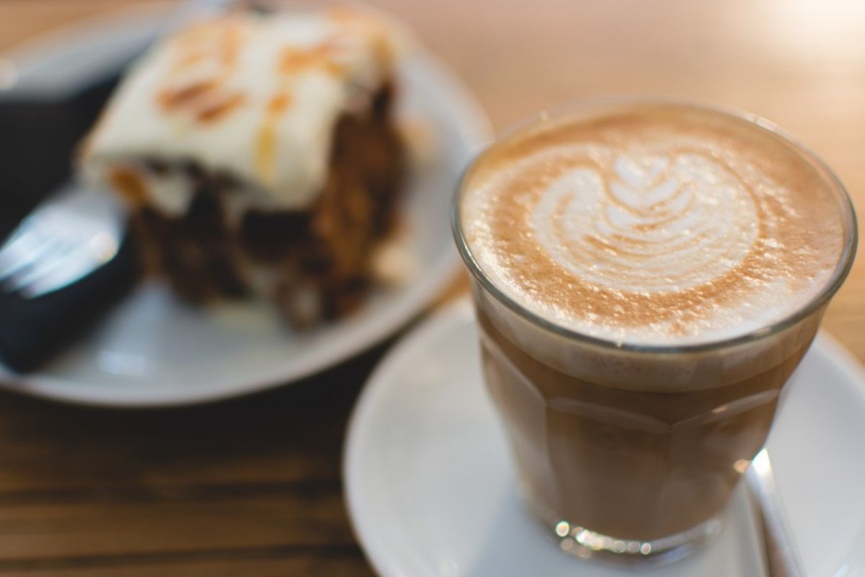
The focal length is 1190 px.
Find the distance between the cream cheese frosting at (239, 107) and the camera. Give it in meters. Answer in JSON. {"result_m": 0.350}
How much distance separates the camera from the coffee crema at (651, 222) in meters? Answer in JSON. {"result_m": 0.240}
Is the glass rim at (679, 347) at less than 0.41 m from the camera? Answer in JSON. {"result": true}
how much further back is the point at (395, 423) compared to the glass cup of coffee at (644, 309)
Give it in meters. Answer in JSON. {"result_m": 0.068}
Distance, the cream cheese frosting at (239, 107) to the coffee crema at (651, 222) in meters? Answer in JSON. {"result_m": 0.155}
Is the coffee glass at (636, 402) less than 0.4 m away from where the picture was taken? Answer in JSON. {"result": true}
